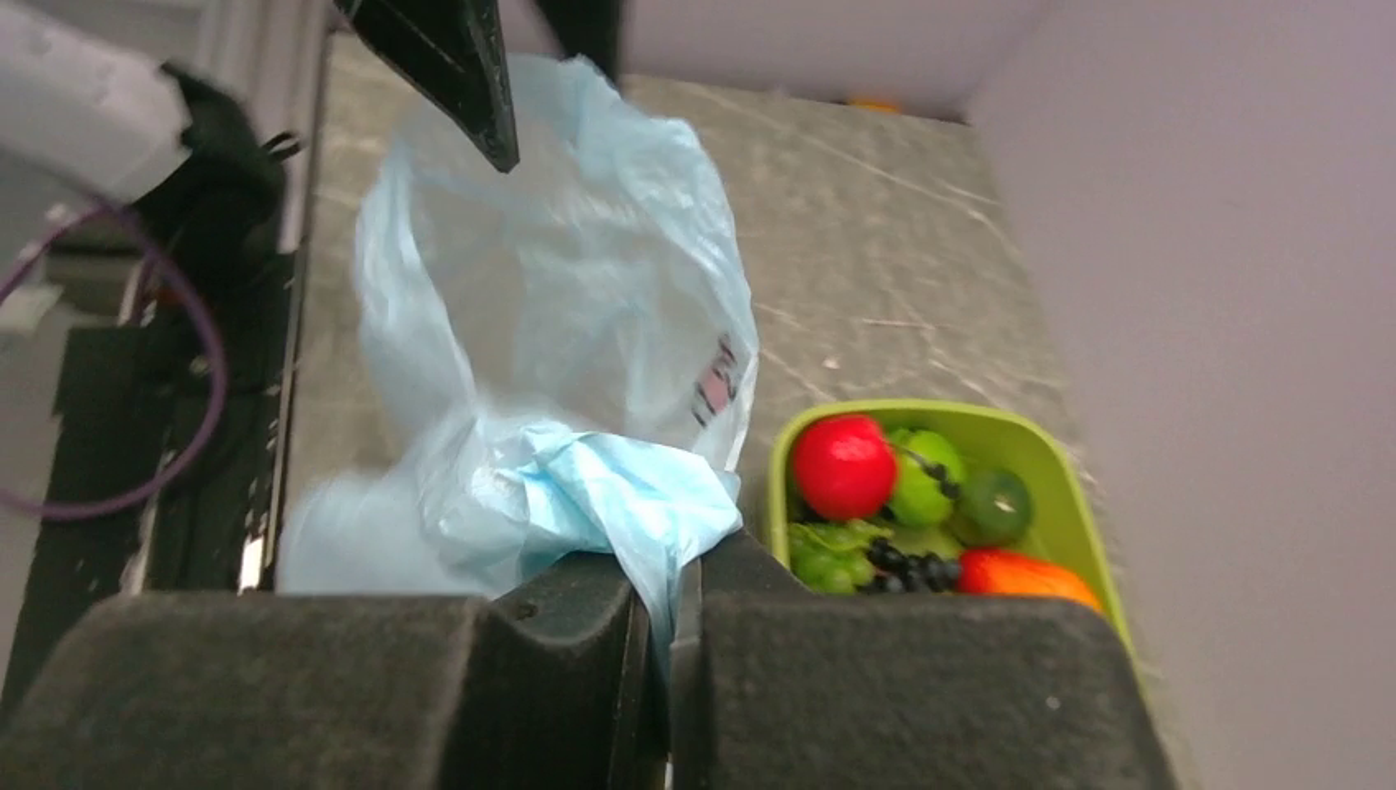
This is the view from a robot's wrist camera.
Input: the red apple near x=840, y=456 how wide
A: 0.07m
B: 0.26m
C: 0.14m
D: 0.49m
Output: A
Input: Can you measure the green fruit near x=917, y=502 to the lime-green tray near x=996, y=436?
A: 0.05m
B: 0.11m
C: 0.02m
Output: B
